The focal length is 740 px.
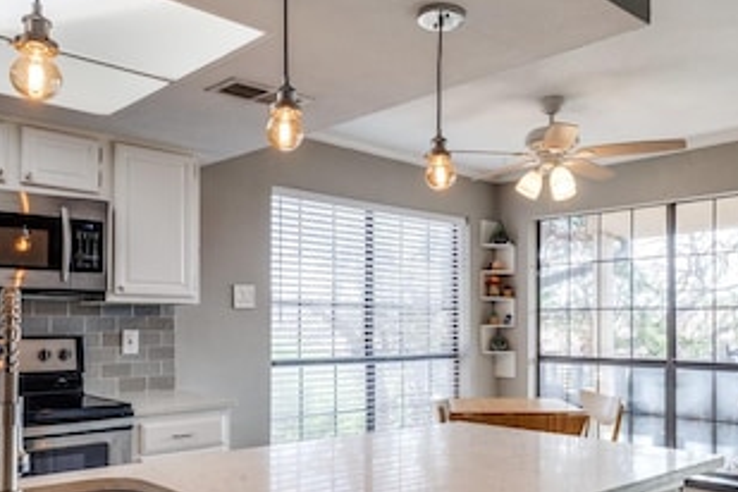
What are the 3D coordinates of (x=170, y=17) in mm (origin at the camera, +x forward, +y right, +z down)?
(2693, -680, -781)

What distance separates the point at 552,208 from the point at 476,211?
1.87ft

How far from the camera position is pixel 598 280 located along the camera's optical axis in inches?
203

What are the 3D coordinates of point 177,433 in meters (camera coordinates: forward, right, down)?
(3.29, -0.85, 0.85)

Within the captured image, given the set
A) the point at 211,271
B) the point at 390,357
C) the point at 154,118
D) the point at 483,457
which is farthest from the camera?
the point at 390,357

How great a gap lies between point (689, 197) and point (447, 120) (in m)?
1.68

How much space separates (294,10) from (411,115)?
207 centimetres

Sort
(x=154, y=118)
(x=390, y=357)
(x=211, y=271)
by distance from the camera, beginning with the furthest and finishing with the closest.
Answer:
1. (x=390, y=357)
2. (x=211, y=271)
3. (x=154, y=118)

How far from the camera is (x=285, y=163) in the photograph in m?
4.41

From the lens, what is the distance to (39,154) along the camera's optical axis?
3280 millimetres

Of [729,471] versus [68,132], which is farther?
[729,471]

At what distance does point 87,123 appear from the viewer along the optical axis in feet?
10.9

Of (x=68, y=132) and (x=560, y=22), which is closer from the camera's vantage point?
(x=560, y=22)

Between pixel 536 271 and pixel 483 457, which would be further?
pixel 536 271

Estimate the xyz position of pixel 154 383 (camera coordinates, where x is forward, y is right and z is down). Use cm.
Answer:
(378, -109, 71)

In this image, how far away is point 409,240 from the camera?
16.9 ft

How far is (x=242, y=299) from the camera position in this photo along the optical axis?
13.6ft

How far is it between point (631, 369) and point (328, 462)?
360 centimetres

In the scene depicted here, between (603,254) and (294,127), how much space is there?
12.3 ft

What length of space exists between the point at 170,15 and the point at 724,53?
7.43ft

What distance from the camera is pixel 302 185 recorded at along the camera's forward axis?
447 centimetres

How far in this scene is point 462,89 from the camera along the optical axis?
3.63 m

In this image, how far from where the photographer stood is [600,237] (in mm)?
5166
